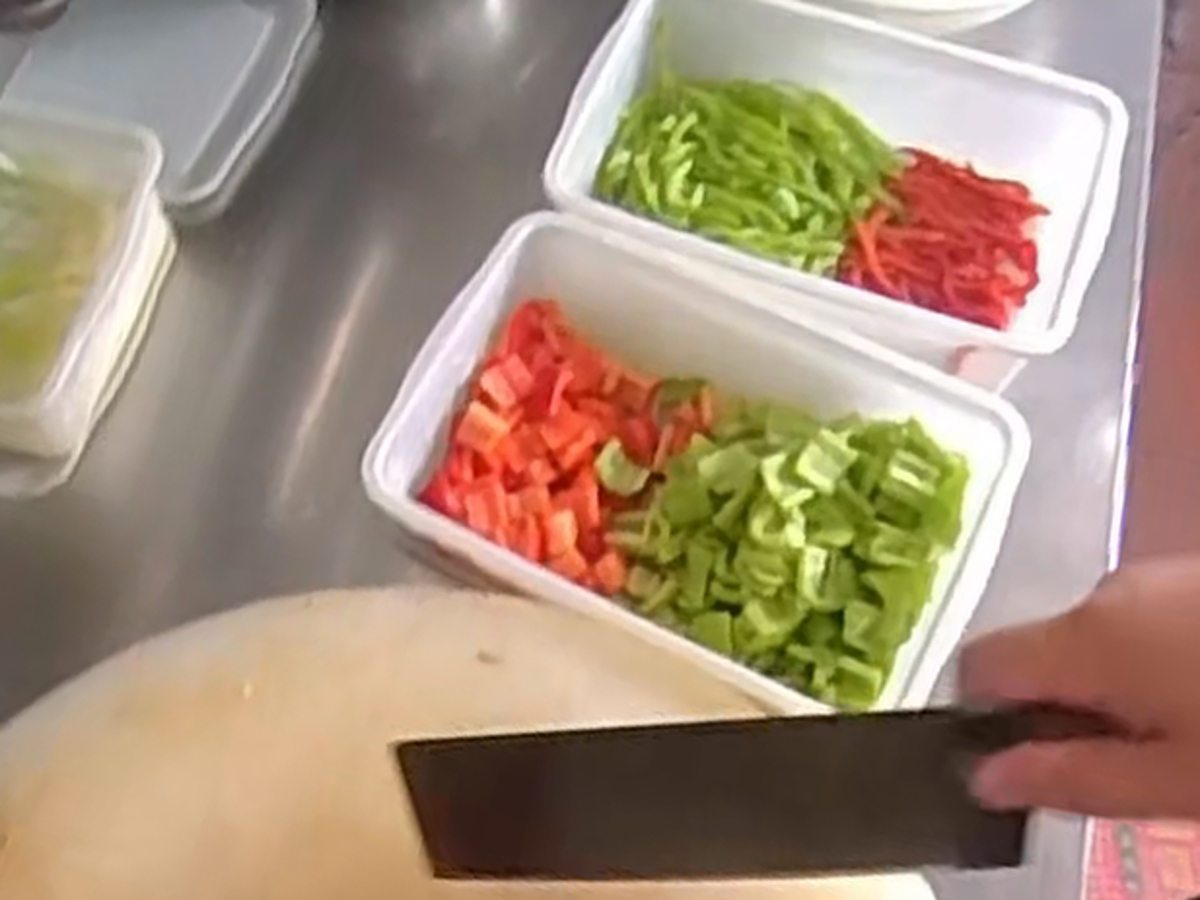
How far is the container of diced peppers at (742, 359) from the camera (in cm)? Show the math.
Edges: (420, 346), (981, 601)
True size: about 28.1 cm
Apparent size = sqrt((981 - 420)^2 + (601 - 346)^2) = 616 px
Focal length: about 1440 px
Depth = focal length * true size / apparent size = 1440 * 28.1 / 616 = 65.7 cm
